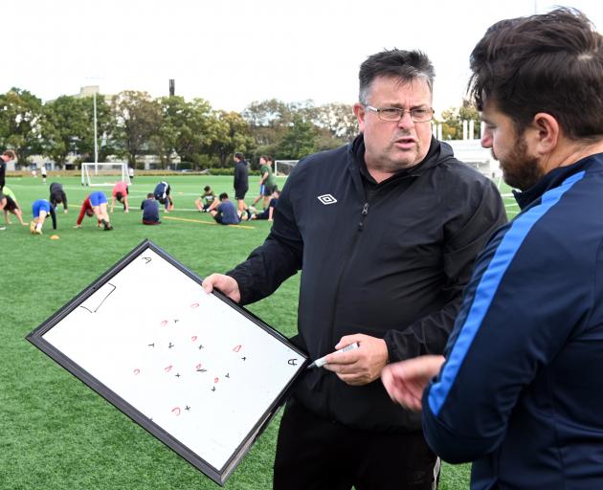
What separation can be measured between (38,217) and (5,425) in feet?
36.0

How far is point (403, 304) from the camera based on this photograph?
2289mm

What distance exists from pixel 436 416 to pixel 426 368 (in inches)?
9.1

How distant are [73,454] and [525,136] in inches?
142

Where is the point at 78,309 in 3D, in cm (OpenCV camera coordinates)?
(-71, 21, 206)

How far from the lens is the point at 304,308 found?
8.16 ft

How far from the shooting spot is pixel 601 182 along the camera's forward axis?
1244mm

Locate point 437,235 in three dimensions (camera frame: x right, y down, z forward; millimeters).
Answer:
(474, -32, 2246)

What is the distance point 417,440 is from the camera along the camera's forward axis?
7.84 feet

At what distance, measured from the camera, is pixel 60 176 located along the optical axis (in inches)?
2293

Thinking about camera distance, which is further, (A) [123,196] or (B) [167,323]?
(A) [123,196]

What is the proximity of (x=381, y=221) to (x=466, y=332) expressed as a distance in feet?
3.55

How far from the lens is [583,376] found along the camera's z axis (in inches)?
47.7

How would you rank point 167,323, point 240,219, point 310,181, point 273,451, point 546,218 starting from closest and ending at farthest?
point 546,218
point 167,323
point 310,181
point 273,451
point 240,219

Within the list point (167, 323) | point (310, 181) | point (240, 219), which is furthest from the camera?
point (240, 219)

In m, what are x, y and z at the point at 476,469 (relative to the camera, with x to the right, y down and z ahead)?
(0.39, 0.51, 1.46)

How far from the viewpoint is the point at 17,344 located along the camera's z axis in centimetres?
612

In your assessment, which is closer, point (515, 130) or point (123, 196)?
point (515, 130)

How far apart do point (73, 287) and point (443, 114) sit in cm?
7277

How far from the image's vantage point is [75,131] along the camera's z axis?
76.2 meters

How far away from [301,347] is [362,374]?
1.44ft

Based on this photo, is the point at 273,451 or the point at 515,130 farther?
the point at 273,451

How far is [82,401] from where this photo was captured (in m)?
4.82
